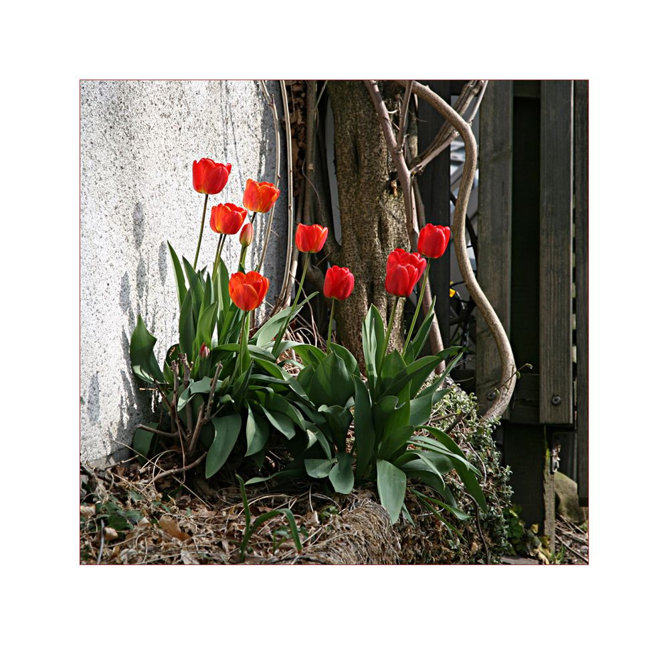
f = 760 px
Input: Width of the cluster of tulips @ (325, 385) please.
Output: about 0.53 m
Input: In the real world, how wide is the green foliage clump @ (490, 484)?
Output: about 0.16 m
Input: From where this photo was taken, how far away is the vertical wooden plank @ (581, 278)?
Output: about 1.34 m
